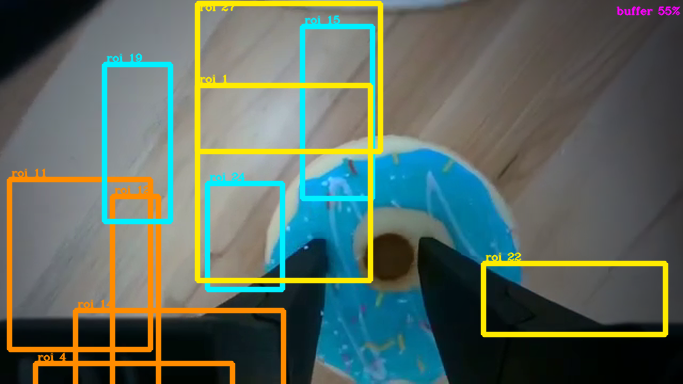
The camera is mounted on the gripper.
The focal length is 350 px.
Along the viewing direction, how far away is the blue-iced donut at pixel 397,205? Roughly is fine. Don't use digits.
Four inches.
